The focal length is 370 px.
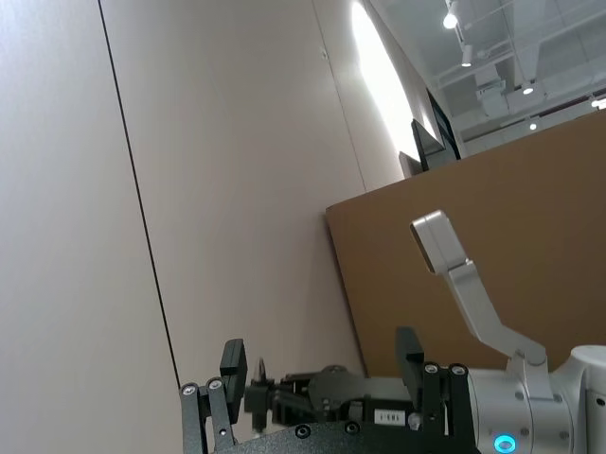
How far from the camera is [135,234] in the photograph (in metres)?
0.544

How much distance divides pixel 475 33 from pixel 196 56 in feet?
10.908

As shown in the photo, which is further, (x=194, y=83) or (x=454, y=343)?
(x=454, y=343)

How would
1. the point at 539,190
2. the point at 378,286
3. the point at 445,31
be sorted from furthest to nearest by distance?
the point at 445,31
the point at 378,286
the point at 539,190

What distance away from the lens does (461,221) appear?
91.5cm

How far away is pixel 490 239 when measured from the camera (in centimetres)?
88.2

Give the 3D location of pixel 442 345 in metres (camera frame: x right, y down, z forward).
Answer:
(0.347, 0.313, 0.933)

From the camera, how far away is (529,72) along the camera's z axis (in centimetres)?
359.5

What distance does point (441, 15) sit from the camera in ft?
9.806

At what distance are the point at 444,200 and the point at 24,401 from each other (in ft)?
2.893

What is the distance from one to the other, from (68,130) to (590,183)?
97.0 cm

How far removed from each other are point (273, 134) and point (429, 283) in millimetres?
554

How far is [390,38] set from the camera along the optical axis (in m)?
2.891

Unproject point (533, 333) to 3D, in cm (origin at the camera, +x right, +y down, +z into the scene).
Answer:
(51.9, 25.4, 83.7)

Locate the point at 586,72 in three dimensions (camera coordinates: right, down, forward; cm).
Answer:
(282.3, -149.3, 369.9)

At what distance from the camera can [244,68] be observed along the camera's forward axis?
936 millimetres

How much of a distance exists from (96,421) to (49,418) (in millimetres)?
52

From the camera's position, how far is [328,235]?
3.573 ft

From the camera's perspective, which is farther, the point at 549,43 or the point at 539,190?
the point at 549,43

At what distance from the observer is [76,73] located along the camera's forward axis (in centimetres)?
52.9

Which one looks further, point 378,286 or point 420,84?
point 420,84

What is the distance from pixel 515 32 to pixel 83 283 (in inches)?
158.68

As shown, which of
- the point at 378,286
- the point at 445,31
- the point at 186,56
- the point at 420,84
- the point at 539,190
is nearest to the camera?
the point at 186,56
